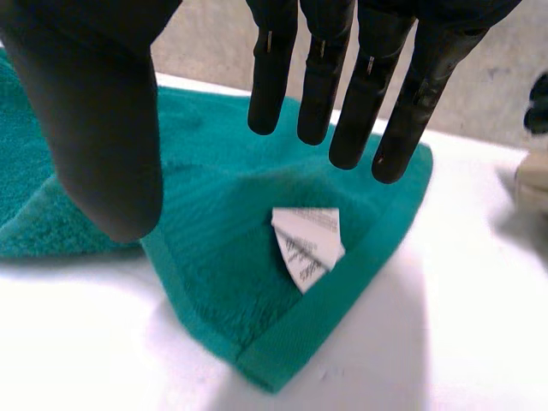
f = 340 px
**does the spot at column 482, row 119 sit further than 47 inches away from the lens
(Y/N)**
N

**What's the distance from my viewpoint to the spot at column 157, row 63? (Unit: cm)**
74.3 centimeters

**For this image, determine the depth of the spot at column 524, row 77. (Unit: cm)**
50.6 centimeters

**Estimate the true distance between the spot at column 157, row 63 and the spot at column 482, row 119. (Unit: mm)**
652 millimeters

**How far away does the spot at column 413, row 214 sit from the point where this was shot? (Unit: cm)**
26.8 centimeters

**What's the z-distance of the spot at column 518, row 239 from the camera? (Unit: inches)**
10.6 inches

